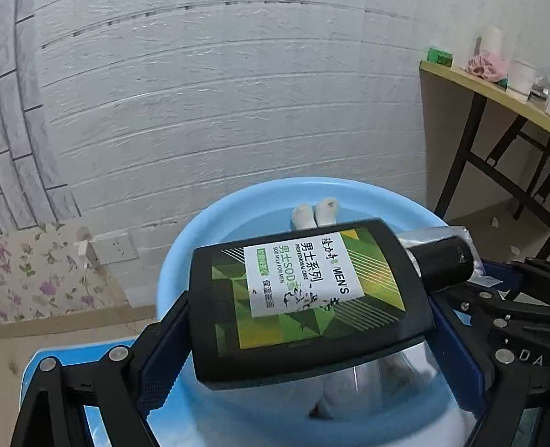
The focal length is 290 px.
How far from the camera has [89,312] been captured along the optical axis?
2.510ft

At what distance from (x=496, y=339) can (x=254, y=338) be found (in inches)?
3.96

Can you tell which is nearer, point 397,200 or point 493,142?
point 397,200

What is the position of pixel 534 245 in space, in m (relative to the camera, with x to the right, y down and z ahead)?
(1.368, 0.135, 1.046)

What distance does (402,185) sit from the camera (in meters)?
0.862

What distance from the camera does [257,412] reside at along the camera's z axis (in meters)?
0.124

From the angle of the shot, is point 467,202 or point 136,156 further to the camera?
point 467,202

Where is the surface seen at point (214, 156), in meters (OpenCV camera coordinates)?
(-0.136, -0.146, 0.612)

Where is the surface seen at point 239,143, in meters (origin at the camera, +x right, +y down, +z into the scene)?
(-0.081, -0.176, 0.611)

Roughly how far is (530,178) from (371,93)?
1.400 metres

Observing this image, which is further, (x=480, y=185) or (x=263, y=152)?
(x=480, y=185)

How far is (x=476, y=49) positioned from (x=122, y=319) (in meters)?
1.431

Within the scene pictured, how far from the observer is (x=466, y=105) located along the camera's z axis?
721 mm

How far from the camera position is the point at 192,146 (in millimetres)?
581

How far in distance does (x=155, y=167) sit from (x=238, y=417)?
563 mm

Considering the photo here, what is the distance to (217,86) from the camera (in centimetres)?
51.5

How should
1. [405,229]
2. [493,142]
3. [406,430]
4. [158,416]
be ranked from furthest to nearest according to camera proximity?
[493,142] → [405,229] → [158,416] → [406,430]

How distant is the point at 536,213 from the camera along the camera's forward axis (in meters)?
0.486

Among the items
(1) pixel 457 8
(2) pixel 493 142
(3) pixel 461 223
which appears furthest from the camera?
(3) pixel 461 223

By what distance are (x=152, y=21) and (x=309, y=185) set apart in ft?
1.414

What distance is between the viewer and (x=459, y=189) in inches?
39.88

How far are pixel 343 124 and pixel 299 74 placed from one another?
17.7cm

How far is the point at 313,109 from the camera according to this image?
0.610 metres
